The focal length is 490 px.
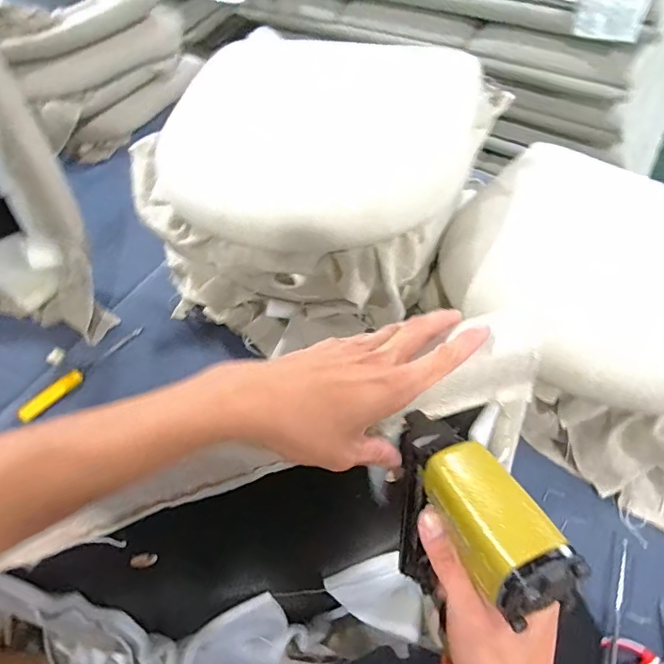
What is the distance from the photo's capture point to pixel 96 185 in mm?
1168

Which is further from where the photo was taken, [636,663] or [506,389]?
[636,663]

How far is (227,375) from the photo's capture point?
27.6 cm

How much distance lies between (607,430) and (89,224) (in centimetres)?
111.2

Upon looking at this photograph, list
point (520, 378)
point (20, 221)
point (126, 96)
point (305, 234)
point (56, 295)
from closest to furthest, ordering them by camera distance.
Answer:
1. point (520, 378)
2. point (305, 234)
3. point (20, 221)
4. point (56, 295)
5. point (126, 96)

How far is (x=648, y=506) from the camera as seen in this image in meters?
0.70

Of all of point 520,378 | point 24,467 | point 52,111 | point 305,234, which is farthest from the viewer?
point 52,111

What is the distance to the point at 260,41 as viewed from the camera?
33.10 inches

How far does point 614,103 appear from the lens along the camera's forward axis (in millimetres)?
1217

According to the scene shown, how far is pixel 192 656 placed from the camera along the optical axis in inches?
19.77

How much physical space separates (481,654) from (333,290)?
1.489 feet

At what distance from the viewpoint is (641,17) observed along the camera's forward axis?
3.221 ft

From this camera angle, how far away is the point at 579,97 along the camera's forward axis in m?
1.21

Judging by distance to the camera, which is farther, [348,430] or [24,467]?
[348,430]

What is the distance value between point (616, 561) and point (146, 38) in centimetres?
143.5

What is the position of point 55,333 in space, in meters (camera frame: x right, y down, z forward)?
(-0.528, 0.004, 0.929)

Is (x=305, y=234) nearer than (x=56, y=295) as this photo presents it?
Yes

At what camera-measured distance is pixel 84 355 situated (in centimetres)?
91.5

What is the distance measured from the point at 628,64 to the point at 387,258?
921mm

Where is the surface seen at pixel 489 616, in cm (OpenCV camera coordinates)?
(8.8, 15.8, 27.0)

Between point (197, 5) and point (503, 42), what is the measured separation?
3.246 ft

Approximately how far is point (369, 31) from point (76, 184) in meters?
0.89

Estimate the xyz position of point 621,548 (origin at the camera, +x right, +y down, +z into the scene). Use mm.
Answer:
(396, 297, 665)
